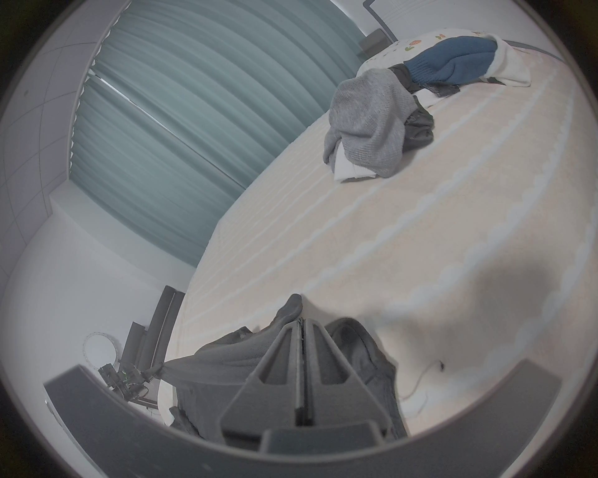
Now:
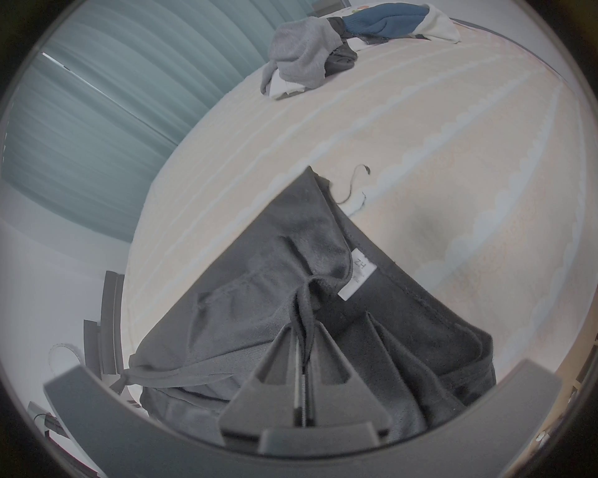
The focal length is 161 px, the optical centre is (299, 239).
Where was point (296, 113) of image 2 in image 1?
[368, 220]
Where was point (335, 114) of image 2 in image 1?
[420, 244]
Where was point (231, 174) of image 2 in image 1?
[291, 283]
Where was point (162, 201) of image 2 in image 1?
[224, 256]
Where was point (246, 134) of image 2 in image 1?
[308, 227]
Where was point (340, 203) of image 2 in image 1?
[399, 400]
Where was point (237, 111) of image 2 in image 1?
[299, 179]
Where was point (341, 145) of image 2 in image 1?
[422, 315]
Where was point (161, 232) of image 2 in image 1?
[219, 296]
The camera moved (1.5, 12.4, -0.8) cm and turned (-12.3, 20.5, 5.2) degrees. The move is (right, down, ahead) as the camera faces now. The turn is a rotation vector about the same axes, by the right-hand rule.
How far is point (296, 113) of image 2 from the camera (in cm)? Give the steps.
Match in image 1: (368, 220)
Lens distortion: too large to triangulate
Estimated depth ≈ 21.1 cm
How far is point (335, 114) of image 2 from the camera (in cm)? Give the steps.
Match in image 1: (420, 244)
Lens distortion: too large to triangulate
Estimated depth ≈ 17.0 cm
